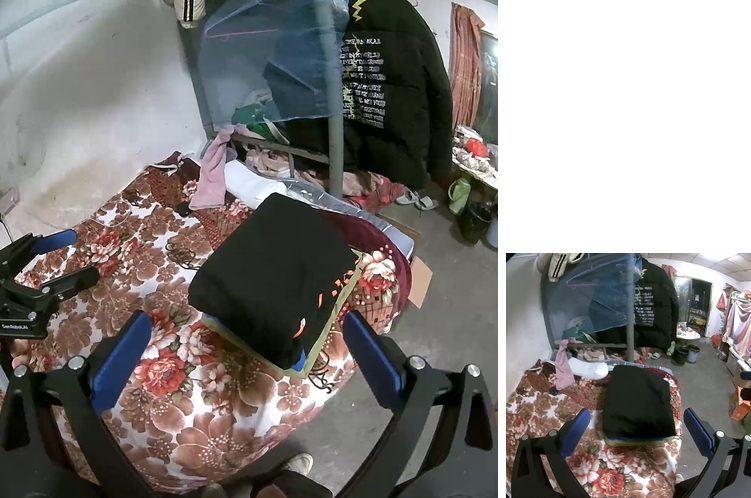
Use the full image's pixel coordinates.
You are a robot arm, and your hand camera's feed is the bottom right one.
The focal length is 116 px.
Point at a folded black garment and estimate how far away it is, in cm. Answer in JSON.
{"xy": [637, 402], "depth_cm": 43.7}
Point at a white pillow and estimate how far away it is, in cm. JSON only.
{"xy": [589, 367], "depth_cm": 83.8}
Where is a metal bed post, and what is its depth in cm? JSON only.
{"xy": [630, 328], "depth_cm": 73.0}
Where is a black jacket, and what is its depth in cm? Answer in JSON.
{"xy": [653, 305], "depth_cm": 66.5}
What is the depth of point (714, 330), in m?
2.995
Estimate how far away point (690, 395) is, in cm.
149.2
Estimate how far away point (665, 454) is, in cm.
42.9
